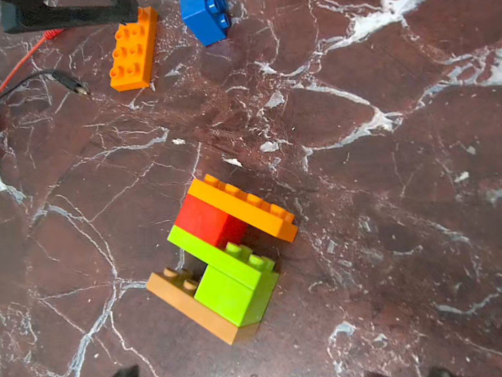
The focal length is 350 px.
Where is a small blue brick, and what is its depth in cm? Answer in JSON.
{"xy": [202, 4], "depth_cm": 24.5}
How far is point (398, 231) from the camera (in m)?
0.20
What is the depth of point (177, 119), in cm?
27.1
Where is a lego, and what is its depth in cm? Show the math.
Position in the image: (136, 35)
Edge pixels: (128, 90), (138, 9)
Apparent span = √((138 − 128)² + (90 − 9)²) = 82 px
Physical span ≈ 6.4 cm
Distance from the camera = focal length × physical span ÷ apparent span = 350 × 6.4 ÷ 82 = 27.3 cm
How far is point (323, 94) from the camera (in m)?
0.23
